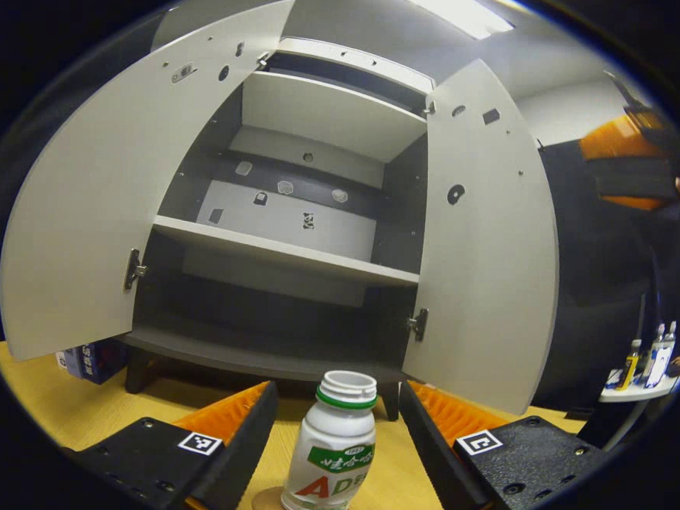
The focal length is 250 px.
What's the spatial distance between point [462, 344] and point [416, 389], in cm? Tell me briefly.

23.3 centimetres or so.

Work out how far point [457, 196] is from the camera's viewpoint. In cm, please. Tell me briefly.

Its depth is about 38.5 centimetres.

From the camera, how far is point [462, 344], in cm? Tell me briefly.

Its depth is about 30.6 centimetres.

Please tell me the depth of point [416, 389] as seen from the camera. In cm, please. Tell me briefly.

Around 12.3 centimetres.

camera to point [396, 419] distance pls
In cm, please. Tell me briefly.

It's about 43.5 centimetres away.

